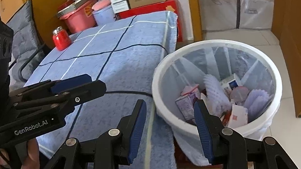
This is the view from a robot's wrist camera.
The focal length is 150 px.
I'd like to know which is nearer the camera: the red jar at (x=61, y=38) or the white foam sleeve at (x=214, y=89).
The white foam sleeve is closer.
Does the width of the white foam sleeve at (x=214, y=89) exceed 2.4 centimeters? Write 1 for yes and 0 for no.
1
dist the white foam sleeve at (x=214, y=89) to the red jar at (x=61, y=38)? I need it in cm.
~66 centimeters
